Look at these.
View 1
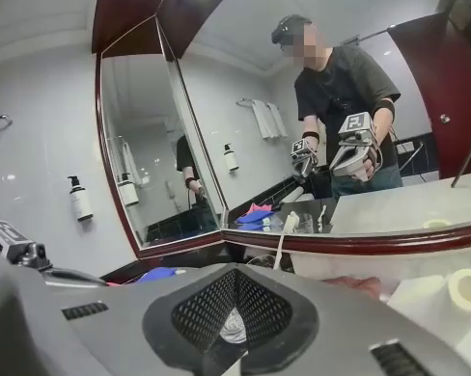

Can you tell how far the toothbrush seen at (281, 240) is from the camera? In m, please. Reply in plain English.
From the viewpoint of this photo, the toothbrush seen at (281, 240) is 0.256 m away.
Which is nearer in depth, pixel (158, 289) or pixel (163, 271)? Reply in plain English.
In the comparison between pixel (158, 289) and pixel (163, 271), the closer to the camera is pixel (158, 289).
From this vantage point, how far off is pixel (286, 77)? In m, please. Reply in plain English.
The distance between the camera and pixel (286, 77) comes out to 1.360 m.
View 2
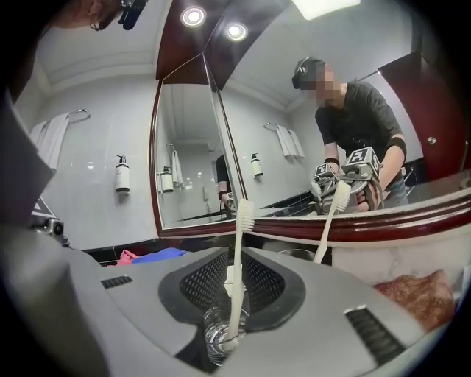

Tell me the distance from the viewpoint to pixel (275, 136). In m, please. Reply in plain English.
Pixel (275, 136) has a depth from the camera of 1.063 m.
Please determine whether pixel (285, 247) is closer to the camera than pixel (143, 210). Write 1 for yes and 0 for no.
1
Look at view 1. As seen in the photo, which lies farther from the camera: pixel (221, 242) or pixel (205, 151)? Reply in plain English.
Checking pixel (221, 242) against pixel (205, 151), the farther from the camera turns out to be pixel (205, 151).
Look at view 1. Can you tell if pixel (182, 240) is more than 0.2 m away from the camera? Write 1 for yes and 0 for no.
1
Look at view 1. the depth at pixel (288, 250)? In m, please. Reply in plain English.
Pixel (288, 250) has a depth from the camera of 0.274 m.
